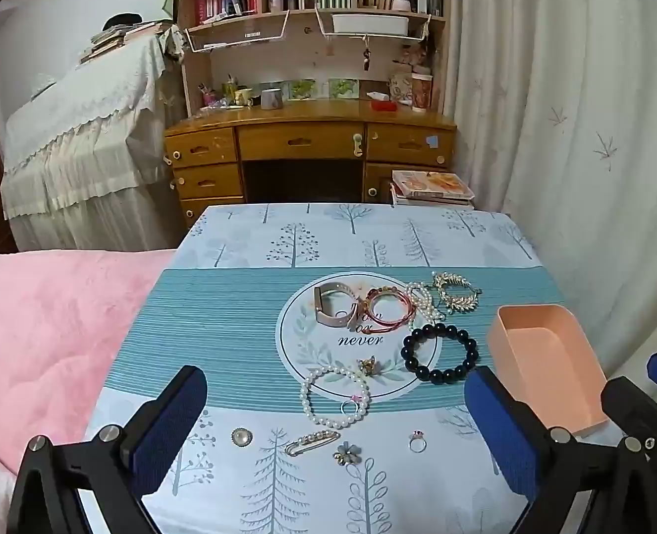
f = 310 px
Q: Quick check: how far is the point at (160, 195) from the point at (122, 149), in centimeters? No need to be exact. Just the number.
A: 30
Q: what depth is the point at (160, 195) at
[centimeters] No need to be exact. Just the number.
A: 123
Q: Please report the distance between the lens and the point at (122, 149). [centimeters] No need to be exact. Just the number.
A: 100
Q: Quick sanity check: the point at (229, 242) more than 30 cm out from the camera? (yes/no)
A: yes
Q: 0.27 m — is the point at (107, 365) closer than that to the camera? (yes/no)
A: no
